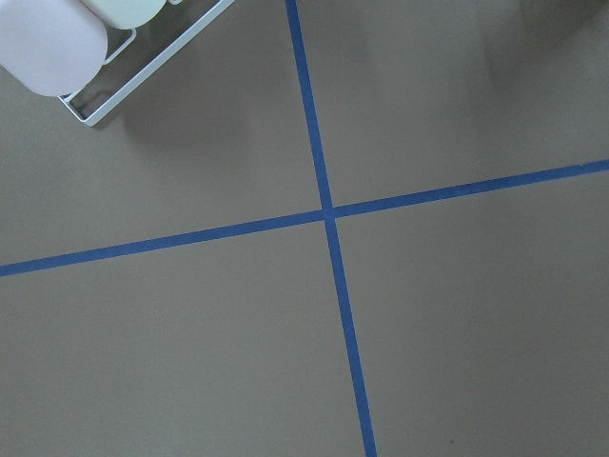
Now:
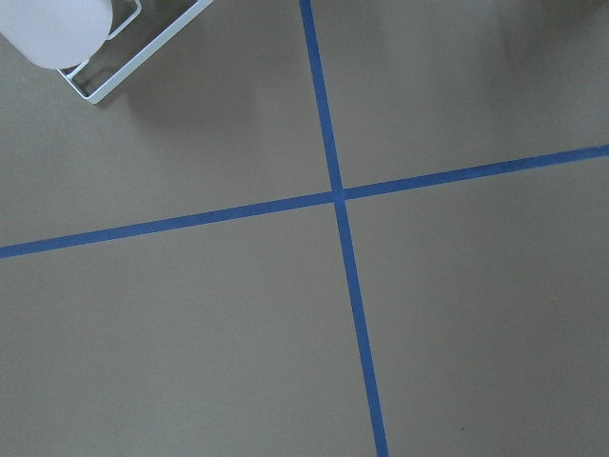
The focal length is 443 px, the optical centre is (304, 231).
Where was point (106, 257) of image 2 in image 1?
[102, 275]
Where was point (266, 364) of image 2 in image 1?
[259, 379]
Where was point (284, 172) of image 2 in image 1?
[276, 191]
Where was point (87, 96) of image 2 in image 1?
[84, 119]
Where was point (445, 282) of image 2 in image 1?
[433, 297]
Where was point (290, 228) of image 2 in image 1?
[282, 245]
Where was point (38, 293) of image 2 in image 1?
[36, 310]
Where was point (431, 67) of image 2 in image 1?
[418, 88]
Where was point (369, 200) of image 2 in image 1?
[358, 218]
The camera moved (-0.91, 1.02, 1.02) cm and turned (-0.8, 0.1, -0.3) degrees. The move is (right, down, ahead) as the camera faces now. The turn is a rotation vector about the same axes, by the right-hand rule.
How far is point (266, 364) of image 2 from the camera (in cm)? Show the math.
Same point in image 1: (259, 379)
Lens distortion: small
With the camera's turn undone = (259, 379) rotated by (0.8, -0.1, 0.3) degrees = (258, 372)
Shift in x = 258 - 266 = -8 px, too small to triangulate
Depth by eye ≈ 38.8 cm
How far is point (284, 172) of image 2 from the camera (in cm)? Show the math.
Same point in image 1: (276, 191)
Lens distortion: small
With the camera's turn undone = (276, 191) rotated by (0.8, -0.1, 0.3) degrees = (275, 185)
Shift in y = 185 - 172 = 13 px
Pixels from centre = 185 - 231 = -46 px
Depth = (focal length × move down - pixels from centre × move ahead) / shift = (443 × 1.02 - (-46) × 1.02) / 13 = (451.86 - (-46.92)) / 13 = 498.78 / 13 = 38.4 cm
